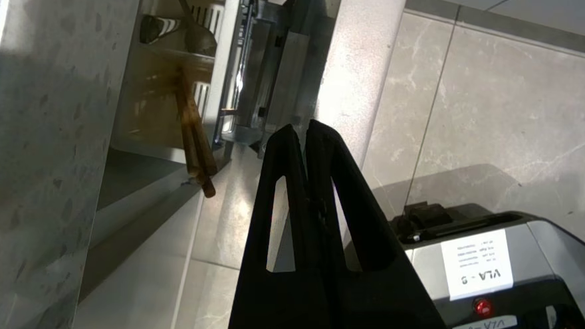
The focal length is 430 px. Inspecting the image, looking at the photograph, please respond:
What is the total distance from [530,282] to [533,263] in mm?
31

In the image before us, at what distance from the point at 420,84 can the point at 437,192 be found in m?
0.232

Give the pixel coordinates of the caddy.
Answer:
(229, 41)

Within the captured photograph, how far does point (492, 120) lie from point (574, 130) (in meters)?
0.173

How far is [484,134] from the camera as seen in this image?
36.58 inches

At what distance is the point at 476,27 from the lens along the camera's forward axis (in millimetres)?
889

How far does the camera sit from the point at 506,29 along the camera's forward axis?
2.929 ft

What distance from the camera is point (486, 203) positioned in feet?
3.119

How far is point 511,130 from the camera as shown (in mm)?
929

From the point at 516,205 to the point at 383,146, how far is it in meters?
0.316

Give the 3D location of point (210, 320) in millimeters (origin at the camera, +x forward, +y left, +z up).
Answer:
(972, 188, -355)

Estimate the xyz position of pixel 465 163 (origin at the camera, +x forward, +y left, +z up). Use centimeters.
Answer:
(93.7, -36.5, 0.1)

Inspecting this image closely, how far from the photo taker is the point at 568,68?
0.912 m

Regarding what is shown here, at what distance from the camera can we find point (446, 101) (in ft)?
3.000

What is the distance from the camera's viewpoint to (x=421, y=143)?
0.927 m
